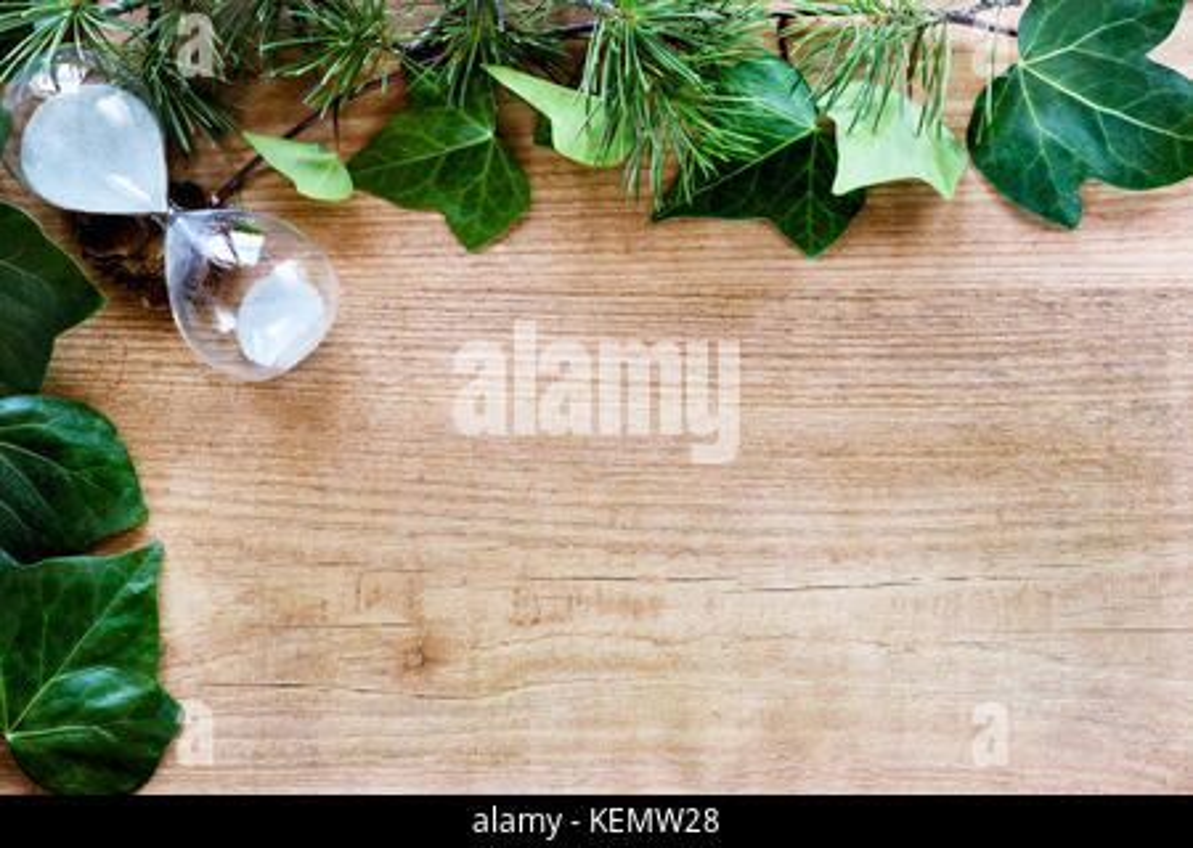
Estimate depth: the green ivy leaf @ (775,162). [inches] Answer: 17.5 inches
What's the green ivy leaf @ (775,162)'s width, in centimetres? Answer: 6.1 centimetres
